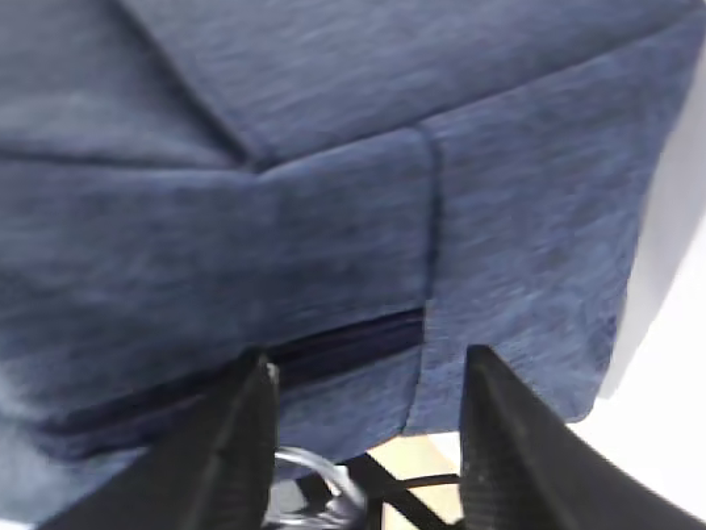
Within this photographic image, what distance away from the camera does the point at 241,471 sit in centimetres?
9.3

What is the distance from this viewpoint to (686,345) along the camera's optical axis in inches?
7.19

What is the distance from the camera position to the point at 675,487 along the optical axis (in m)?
0.193

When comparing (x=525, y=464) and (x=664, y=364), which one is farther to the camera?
(x=664, y=364)

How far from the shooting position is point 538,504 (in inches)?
2.82

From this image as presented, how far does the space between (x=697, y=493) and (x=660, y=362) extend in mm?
38

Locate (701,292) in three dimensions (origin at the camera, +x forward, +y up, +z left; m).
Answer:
(0.177, -0.008, -0.096)

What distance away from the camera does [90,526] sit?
68 mm

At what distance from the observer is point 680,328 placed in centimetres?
18.4

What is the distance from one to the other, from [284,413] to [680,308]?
0.121 meters

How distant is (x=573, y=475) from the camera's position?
77mm

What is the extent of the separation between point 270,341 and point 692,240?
0.408ft

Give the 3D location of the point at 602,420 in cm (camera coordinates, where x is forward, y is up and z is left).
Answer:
(21.3, -5.1, -8.2)

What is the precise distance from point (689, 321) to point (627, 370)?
0.092 feet

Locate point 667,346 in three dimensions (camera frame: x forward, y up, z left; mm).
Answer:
(188, -24, -92)

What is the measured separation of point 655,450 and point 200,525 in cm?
16.9

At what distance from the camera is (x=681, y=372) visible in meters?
0.185

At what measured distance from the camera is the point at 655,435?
0.196m

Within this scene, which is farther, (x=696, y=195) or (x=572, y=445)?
(x=696, y=195)

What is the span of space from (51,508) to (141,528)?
0.188 ft

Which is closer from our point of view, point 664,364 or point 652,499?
point 652,499
